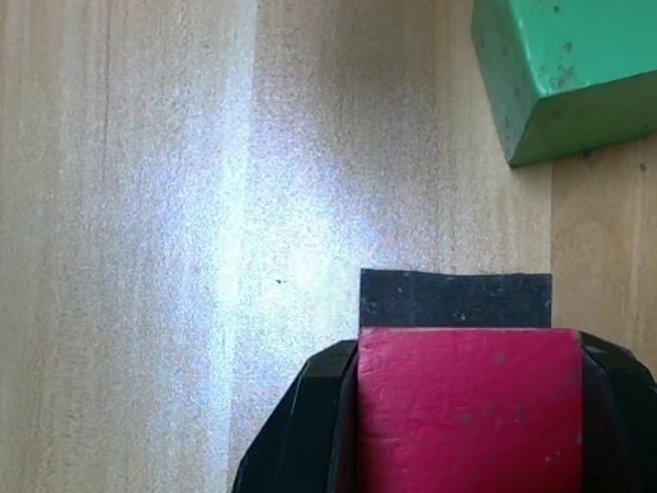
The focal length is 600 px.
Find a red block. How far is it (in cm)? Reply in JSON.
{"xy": [468, 458], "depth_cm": 10.6}
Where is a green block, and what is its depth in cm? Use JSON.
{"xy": [592, 55], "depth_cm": 11.7}
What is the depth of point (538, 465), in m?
0.106
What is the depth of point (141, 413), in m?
0.150
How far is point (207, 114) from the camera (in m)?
0.157
